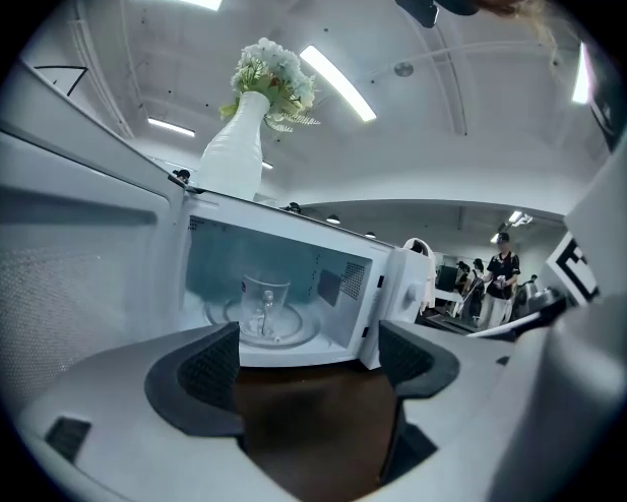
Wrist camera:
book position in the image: Book not found.
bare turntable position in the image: Bare turntable not found.
